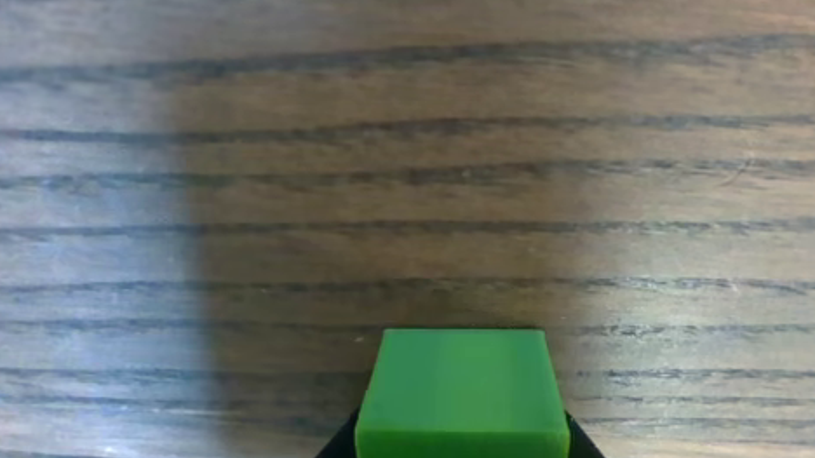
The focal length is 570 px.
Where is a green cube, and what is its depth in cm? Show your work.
Pixel: (464, 432)
Edges: (357, 450), (568, 450)
Size in pixels = 568 - 357 = 211 px
Real size ~ 2.6 cm
Distance = focal length * real size / size in pixels = 570 * 2.6 / 211 = 7.0 cm
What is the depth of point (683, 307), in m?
0.10
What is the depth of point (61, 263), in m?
0.09
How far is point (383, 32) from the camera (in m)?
0.08
